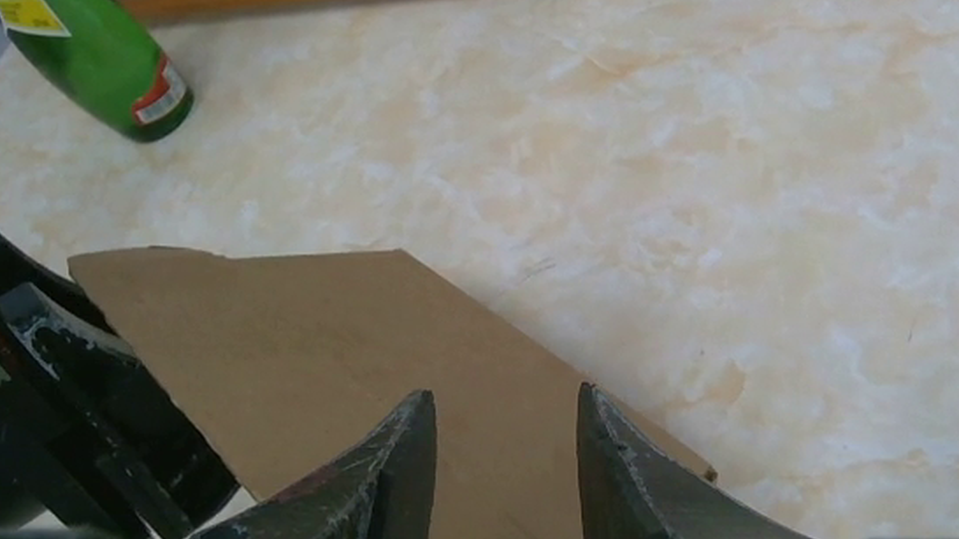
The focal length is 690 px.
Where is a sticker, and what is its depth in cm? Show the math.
Position in the image: (167, 92)
Opposite edges: (146, 123), (177, 70)
Size in pixels = sqrt((177 - 146)**2 + (123 - 70)**2) = 61 px
Real size ~ 4.4 cm
Distance = focal length * real size / size in pixels = 690 * 4.4 / 61 = 49.8 cm
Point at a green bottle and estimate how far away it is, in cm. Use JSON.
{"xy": [86, 44], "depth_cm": 42.3}
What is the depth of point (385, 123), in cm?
43.7
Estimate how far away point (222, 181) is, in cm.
45.5
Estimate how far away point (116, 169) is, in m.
0.492
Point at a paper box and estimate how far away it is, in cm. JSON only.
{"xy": [317, 322], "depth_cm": 23.5}
